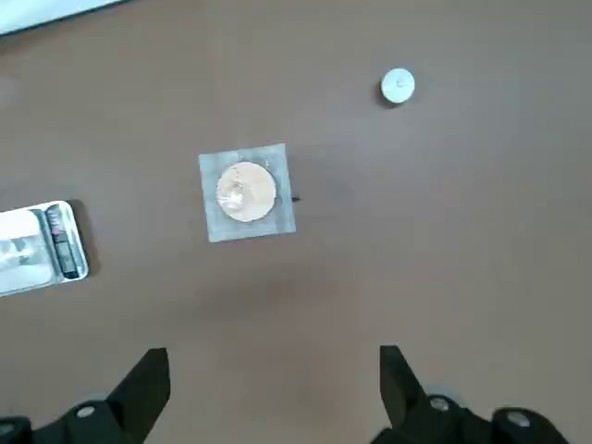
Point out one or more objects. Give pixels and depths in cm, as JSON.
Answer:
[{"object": "filter paper", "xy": [247, 192], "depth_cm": 49.8}, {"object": "balance", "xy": [42, 251], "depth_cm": 63.8}]

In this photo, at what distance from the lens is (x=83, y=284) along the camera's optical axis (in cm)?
67.7

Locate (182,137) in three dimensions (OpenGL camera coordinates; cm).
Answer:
(-20.1, 15.1, -62.7)

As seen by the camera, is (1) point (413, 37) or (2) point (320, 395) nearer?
(1) point (413, 37)

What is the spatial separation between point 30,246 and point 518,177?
0.855m

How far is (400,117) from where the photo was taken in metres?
0.592

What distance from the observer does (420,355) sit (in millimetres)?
641

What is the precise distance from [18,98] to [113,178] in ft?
0.729

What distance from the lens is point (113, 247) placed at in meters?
0.663

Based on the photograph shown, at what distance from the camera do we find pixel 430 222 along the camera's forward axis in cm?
60.9

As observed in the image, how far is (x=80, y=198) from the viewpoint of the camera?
65.6cm

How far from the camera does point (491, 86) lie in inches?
22.60

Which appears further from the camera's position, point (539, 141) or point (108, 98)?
point (108, 98)

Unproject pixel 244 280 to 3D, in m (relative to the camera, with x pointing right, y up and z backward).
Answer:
(-0.095, -0.104, -0.650)

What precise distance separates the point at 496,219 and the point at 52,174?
0.793 meters

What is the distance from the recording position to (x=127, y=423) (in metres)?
0.109

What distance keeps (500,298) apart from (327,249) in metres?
0.311

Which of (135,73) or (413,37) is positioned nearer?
(413,37)
